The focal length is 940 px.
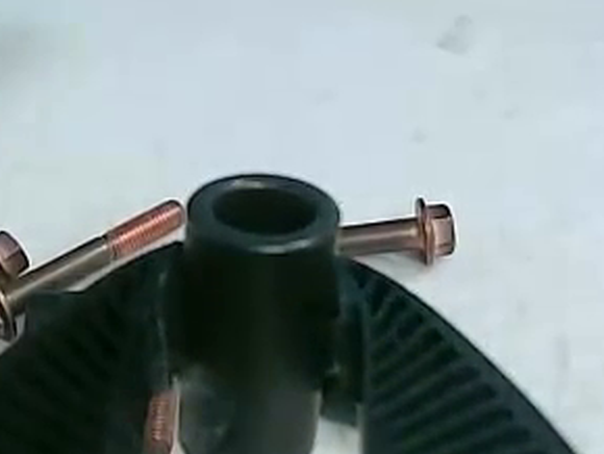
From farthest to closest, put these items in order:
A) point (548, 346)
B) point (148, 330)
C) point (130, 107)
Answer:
point (130, 107) → point (548, 346) → point (148, 330)

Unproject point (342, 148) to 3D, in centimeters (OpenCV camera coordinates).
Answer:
(1.3, -2.4, 29.5)

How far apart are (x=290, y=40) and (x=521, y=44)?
0.081m

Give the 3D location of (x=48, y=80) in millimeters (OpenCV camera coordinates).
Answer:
(-89, -51, 326)

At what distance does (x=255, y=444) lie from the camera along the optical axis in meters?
0.136

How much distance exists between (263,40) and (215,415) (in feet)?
0.728

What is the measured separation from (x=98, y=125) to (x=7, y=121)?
0.104ft

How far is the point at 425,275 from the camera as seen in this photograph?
26.0 centimetres

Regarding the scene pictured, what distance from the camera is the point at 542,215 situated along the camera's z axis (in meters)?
0.273

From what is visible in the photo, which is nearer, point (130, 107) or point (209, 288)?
point (209, 288)

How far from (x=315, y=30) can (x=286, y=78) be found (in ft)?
0.093

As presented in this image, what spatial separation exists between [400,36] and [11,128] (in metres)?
0.139

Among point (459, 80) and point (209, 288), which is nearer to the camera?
point (209, 288)

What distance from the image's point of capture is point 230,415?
0.436 ft

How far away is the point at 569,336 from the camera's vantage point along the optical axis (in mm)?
246

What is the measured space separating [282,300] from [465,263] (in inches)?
5.77

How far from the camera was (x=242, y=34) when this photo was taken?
33.9cm

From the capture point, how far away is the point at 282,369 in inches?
5.09

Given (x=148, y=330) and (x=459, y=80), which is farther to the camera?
(x=459, y=80)

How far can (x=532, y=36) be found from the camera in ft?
1.085

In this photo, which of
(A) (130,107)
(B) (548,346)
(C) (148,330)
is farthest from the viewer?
(A) (130,107)

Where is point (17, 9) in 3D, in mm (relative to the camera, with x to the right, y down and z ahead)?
(-111, -84, 356)

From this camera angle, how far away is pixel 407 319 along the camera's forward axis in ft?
0.406
